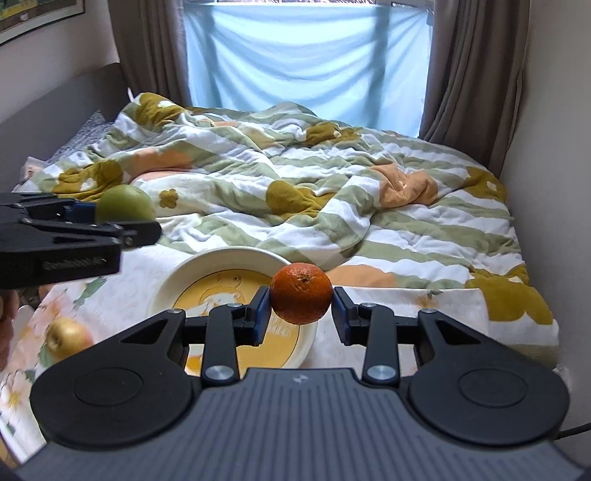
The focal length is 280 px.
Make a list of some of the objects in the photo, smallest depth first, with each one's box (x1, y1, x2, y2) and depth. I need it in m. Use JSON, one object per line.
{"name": "round plate", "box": [149, 247, 317, 375], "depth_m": 0.339}
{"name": "striped floral blanket", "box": [20, 94, 558, 364], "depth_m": 0.698}
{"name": "gray curtain", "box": [420, 0, 529, 176], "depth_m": 0.891}
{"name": "gray curtain", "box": [109, 0, 191, 106], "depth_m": 1.026}
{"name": "patterned pillow", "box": [47, 111, 113, 164], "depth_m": 1.051}
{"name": "light blue curtain", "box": [185, 1, 431, 136], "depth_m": 1.158}

